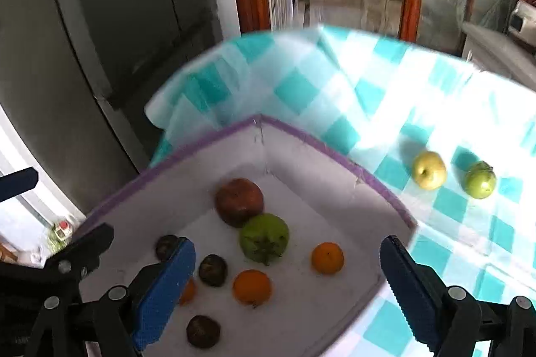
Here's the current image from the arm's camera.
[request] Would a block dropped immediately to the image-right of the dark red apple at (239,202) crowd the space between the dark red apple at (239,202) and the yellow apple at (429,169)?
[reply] yes
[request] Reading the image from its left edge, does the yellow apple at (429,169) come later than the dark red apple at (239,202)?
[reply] yes
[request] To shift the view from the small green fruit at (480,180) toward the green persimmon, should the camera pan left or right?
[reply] left
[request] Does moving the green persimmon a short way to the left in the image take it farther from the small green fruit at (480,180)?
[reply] yes
